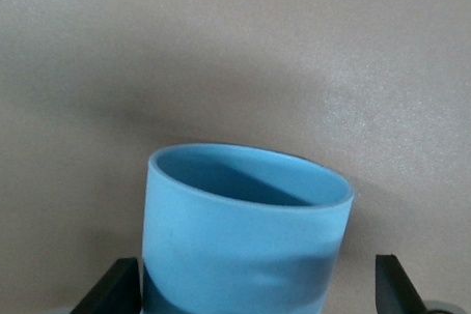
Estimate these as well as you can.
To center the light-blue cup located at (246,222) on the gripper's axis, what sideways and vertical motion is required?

1 millimeter to the left and 32 millimeters up in the gripper's own frame.

